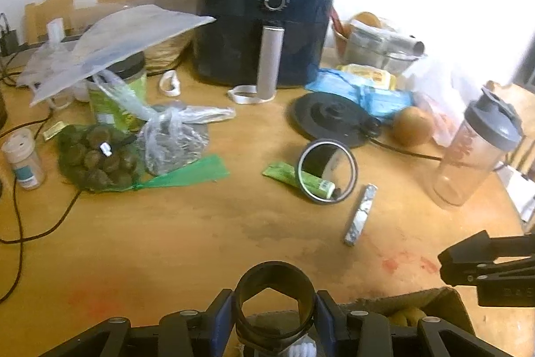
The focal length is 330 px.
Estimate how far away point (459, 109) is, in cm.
50.3
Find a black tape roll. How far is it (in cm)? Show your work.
Position in the image: (279, 276)
Edge pixels: (267, 351), (279, 261)
Size in the image = sqrt((279 - 267)^2 + (351 - 261)^2) = 91 px
Physical size ≈ 4.1 cm
Distance = focal length * physical size / size in the image = 330 * 4.1 / 91 = 14.9 cm
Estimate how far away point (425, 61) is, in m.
0.618
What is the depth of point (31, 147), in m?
0.345
